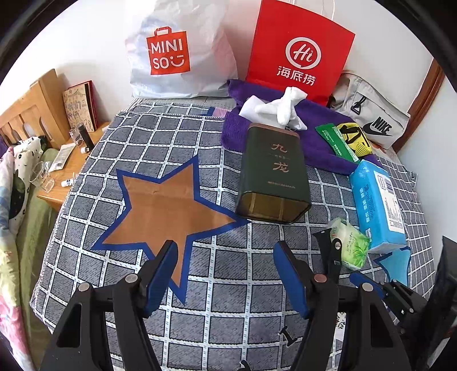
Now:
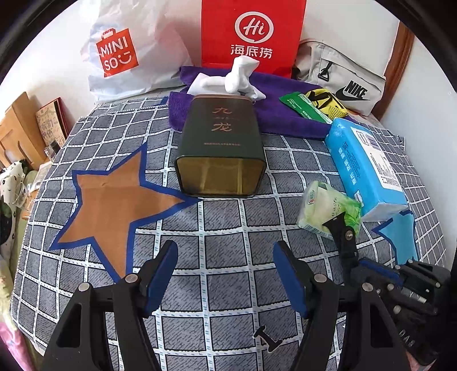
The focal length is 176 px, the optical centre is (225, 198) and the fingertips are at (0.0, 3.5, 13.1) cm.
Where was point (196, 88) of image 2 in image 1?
[250, 112]
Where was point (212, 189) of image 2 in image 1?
[259, 213]
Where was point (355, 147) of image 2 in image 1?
[374, 191]
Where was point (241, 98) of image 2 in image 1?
[293, 135]
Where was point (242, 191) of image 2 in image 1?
[282, 218]
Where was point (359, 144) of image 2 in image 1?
[377, 189]
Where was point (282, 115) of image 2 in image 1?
[319, 151]
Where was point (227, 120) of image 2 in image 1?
[284, 159]
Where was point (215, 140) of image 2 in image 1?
[276, 180]
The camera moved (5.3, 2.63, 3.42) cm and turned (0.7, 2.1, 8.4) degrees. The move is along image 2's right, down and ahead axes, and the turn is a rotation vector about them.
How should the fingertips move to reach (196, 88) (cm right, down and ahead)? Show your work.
Same point in image 1: (250, 112)
Lens distortion: too large to triangulate
Depth by eye ≈ 21.7 cm
Right of the camera ≈ -4.2 cm
Down from the camera ≈ -15.9 cm
From the fingertips = (right, down, depth) - fingertips = (-4.2, -15.9, 21.7) - (0.0, 3.5, 13.1) = (-4.2, -19.4, 8.6) cm
Is that point where the fingertips would close? no
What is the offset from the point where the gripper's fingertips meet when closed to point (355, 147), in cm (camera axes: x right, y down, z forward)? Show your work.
Same point in image 1: (374, 191)
Lens distortion: too large to triangulate
Depth by eye ≈ 18.3 cm
Right of the camera ≈ 17.5 cm
Down from the camera ≈ -6.8 cm
From the fingertips = (right, down, depth) - fingertips = (17.5, -6.8, 18.3) - (0.0, 3.5, 13.1) = (17.5, -10.3, 5.2) cm
Is that point where the fingertips would close? no
